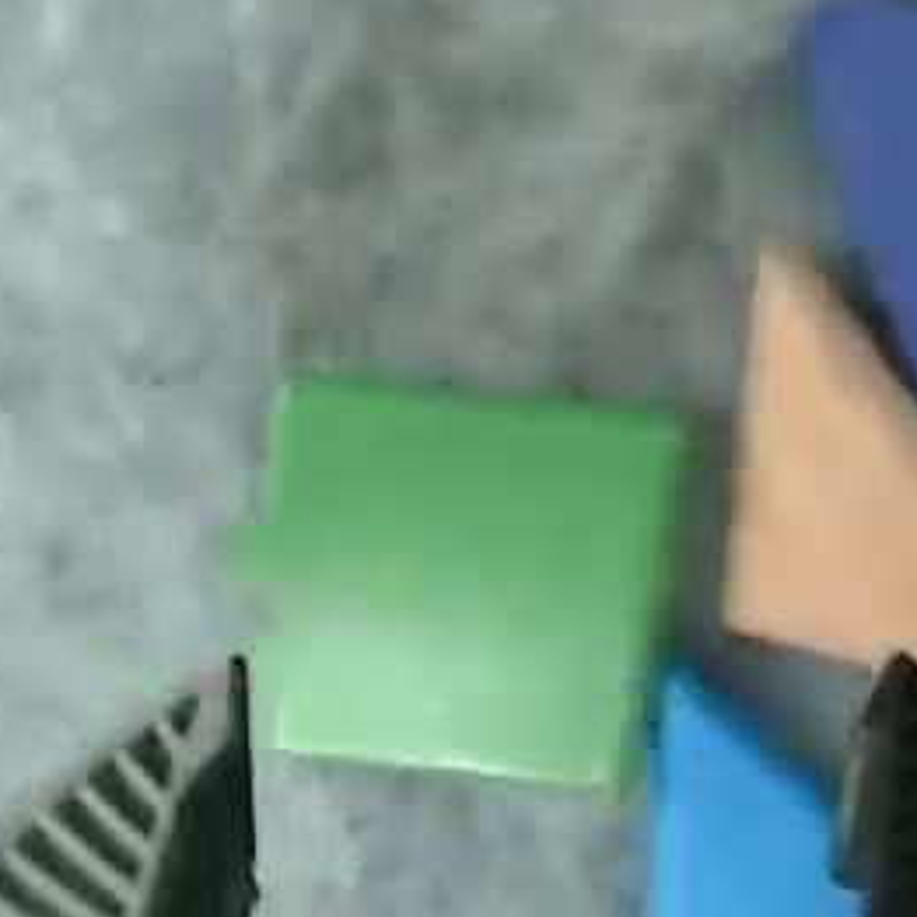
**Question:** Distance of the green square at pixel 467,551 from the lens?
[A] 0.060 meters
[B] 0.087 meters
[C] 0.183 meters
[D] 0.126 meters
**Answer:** [D] 0.126 meters

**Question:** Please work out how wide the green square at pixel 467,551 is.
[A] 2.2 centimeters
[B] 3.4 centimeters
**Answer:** [B] 3.4 centimeters

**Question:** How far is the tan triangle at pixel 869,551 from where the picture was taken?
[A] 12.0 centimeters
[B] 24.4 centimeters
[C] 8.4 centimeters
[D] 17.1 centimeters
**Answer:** [A] 12.0 centimeters

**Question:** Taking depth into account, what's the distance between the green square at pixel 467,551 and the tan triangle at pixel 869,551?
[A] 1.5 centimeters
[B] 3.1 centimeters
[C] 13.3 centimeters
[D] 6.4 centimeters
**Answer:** [B] 3.1 centimeters

